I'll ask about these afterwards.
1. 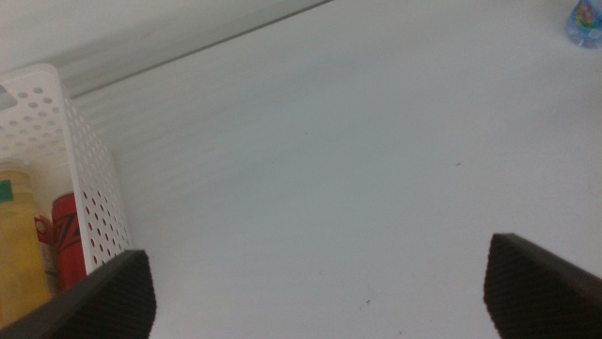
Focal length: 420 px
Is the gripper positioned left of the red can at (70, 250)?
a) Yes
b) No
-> b
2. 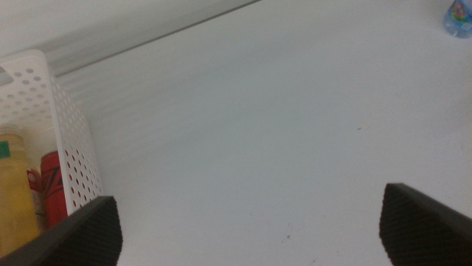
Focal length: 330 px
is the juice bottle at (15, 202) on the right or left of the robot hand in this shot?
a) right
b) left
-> b
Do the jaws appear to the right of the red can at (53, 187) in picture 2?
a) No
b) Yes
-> b
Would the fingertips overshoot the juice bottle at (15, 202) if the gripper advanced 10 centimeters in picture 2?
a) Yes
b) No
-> b
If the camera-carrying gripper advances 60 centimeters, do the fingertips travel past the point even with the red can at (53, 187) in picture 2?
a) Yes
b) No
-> a
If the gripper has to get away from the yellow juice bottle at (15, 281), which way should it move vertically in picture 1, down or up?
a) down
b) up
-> b
